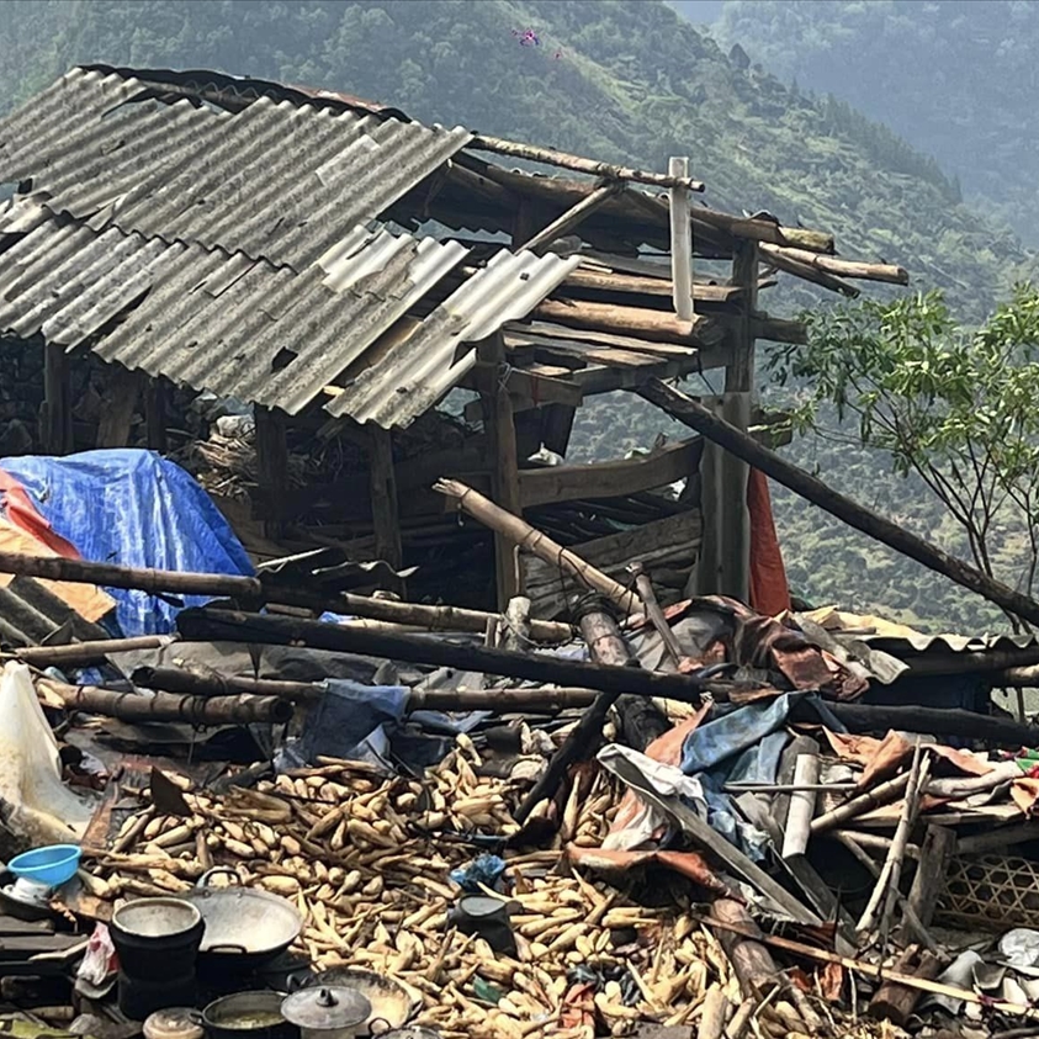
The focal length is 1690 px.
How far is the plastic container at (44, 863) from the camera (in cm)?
638.3
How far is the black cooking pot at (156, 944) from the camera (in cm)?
544.5
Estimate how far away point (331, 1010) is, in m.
5.293
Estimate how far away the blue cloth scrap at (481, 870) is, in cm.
703.1
